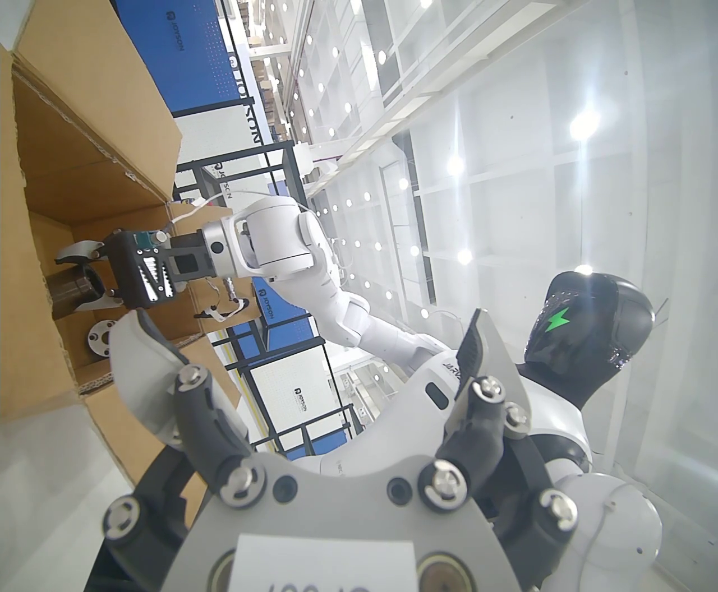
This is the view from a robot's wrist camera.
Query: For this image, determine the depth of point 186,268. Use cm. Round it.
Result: Estimated at 28 centimeters.
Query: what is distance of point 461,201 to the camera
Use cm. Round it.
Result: It's 397 centimeters away.
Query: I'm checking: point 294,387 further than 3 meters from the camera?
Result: yes
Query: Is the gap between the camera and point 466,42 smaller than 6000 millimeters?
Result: yes
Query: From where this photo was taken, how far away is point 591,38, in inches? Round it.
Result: I'd estimate 77 inches.
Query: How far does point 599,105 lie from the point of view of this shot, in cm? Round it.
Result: Roughly 213 centimeters from the viewpoint.
